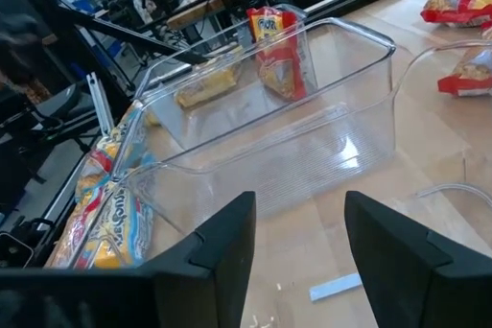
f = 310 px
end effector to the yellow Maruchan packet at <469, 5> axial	33.3 cm
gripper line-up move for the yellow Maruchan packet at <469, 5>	right by 23.8 cm; up by 9.6 cm
